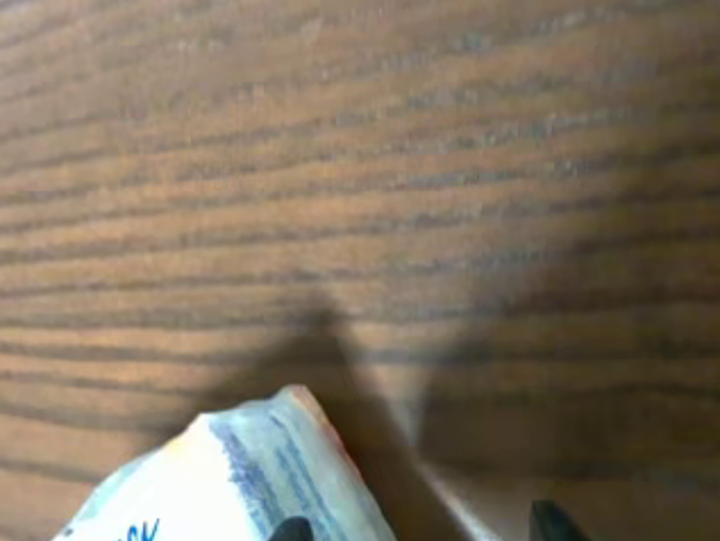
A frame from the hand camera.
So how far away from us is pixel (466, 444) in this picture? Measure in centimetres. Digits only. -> 10.8
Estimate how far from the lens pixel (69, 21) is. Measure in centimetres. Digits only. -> 15.0
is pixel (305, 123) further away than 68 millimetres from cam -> Yep.
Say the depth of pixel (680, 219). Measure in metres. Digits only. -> 0.092
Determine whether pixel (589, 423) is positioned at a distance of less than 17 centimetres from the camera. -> Yep.
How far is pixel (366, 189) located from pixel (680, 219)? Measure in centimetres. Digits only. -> 4.7
